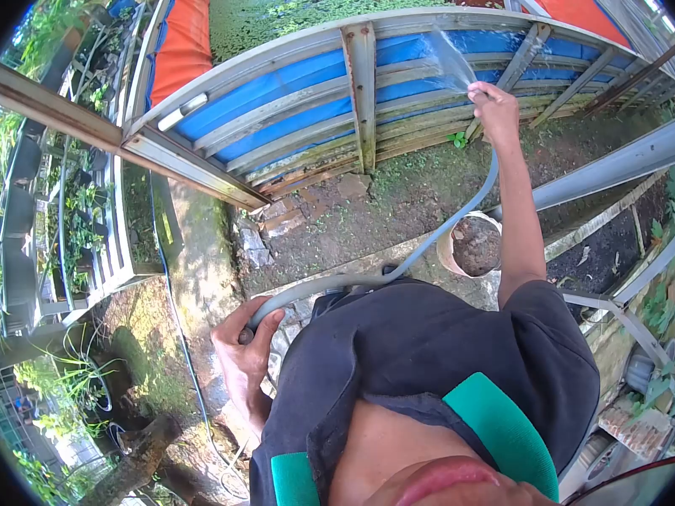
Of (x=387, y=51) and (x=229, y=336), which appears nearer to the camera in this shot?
(x=229, y=336)

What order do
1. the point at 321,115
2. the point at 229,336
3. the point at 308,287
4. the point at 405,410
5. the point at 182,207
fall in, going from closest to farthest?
1. the point at 405,410
2. the point at 229,336
3. the point at 308,287
4. the point at 321,115
5. the point at 182,207

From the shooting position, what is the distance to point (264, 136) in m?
0.824

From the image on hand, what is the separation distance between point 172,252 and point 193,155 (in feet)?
3.286

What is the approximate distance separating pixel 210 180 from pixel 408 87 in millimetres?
825

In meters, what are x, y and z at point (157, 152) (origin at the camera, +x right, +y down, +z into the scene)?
(-0.545, -0.299, 0.598)

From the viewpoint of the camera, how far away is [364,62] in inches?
21.35

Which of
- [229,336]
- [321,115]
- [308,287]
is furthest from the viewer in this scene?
[321,115]

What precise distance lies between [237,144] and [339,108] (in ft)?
1.241

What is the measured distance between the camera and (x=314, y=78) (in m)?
0.598

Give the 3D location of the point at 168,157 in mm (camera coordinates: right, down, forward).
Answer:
(-535, -295, 645)

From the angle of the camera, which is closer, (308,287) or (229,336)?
(229,336)

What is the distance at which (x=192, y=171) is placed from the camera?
2.576 feet

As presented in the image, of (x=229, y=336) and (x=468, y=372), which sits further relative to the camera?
(x=229, y=336)

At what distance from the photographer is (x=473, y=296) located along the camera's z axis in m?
1.244

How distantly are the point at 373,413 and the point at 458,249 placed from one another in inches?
40.60

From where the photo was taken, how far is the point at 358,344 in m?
0.238

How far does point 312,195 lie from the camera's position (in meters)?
1.392

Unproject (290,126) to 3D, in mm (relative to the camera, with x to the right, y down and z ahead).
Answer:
(-168, -437, 816)

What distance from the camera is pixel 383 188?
4.499 ft

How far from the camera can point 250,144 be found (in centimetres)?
83.1

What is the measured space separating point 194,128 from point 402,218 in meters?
1.088

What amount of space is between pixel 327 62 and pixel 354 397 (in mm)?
702
